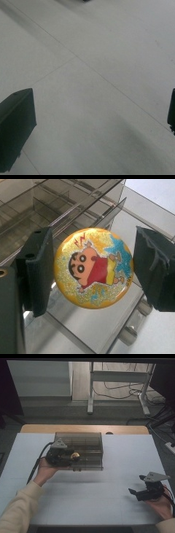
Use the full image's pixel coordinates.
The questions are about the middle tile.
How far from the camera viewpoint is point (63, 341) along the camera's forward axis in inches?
7.90

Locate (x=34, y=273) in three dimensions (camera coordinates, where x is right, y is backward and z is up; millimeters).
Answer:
(-22, -79, -3)

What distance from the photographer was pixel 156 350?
0.680 ft

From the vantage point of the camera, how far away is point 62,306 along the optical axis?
220 mm

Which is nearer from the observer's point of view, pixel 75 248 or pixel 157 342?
pixel 75 248

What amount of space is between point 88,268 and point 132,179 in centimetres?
35.1

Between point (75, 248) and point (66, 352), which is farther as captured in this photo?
point (66, 352)

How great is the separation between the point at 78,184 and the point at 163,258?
0.576 feet

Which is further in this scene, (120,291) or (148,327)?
(148,327)

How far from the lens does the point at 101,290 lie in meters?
0.09

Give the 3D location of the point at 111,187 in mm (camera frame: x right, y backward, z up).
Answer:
(23, -183, 77)

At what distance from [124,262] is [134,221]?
0.14 metres

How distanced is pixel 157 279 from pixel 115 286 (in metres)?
0.02

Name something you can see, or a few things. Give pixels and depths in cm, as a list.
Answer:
- round yellow badge [93,268]: 9.4 cm

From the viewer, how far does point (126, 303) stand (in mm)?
232

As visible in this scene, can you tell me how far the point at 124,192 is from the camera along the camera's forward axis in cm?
20.1

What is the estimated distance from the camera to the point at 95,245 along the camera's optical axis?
0.312 ft

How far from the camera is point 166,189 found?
37.9cm
